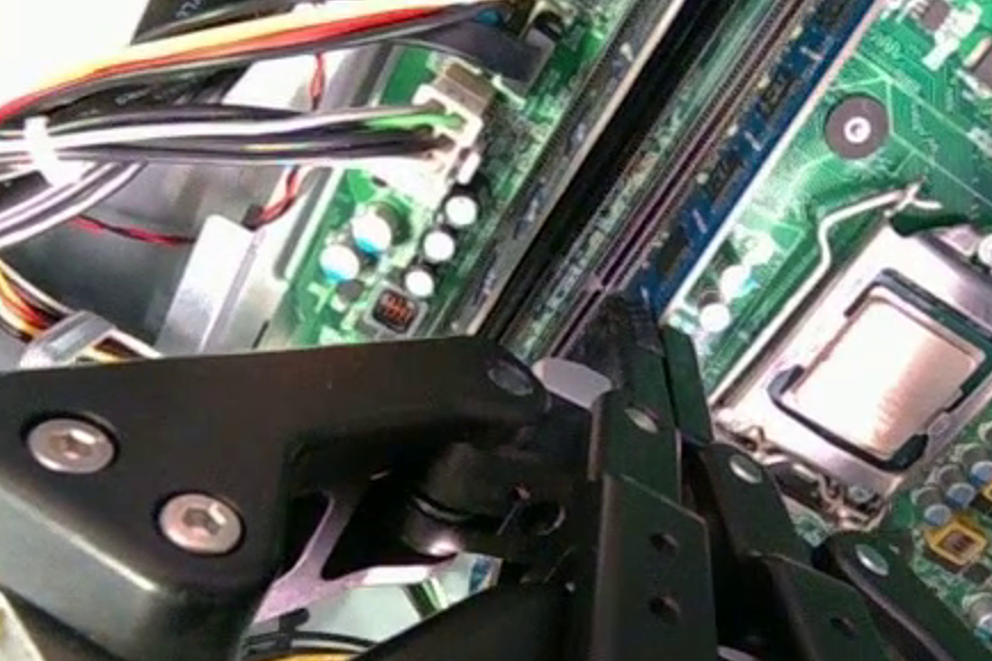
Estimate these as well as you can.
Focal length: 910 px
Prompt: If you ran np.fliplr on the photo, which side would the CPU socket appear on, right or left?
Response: left

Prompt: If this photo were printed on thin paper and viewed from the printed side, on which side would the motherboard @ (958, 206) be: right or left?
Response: right

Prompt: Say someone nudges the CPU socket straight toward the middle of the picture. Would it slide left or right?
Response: left

